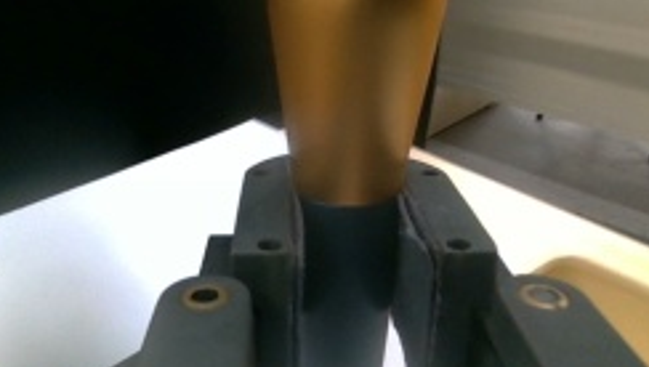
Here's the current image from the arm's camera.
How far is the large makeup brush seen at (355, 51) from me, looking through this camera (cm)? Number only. 7.4
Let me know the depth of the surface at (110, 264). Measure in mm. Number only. 416
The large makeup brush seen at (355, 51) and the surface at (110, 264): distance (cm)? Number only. 38.6
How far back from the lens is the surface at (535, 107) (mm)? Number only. 1589
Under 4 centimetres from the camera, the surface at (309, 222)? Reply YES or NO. NO
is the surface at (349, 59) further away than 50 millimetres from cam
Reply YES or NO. YES
